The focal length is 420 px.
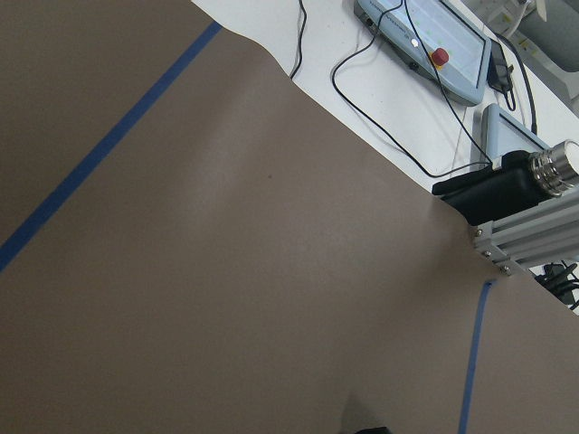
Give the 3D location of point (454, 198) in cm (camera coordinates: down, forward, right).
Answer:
(-2.6, 51.6, 20.2)

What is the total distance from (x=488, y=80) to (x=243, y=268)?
76.4 cm

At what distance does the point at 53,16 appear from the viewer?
1.073ft

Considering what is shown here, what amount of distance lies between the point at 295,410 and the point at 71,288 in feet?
0.592

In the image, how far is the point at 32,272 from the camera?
262 millimetres

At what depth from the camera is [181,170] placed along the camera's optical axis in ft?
1.105

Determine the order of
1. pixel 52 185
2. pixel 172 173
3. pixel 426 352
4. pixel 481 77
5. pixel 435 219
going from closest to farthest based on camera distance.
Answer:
pixel 52 185, pixel 172 173, pixel 426 352, pixel 435 219, pixel 481 77

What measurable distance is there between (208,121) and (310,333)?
0.200 meters

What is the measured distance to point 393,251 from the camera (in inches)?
16.64

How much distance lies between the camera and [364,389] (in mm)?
347

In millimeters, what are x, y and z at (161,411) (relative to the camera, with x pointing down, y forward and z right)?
(124, 272, -83)

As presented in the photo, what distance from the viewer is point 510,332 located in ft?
1.544

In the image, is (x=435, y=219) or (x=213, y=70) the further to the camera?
(x=435, y=219)

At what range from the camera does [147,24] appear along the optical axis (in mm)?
368

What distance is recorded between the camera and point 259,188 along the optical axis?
0.368 meters

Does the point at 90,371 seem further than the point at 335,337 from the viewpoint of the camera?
No

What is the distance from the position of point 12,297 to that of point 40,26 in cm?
20.6

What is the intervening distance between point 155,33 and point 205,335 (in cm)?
26.2

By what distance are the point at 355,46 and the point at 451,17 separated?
282 millimetres

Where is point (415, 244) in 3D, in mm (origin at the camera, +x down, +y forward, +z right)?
(26, 442, 132)

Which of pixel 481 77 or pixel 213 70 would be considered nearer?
pixel 213 70

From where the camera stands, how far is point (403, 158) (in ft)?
2.128

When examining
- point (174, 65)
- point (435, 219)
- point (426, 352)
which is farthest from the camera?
point (435, 219)
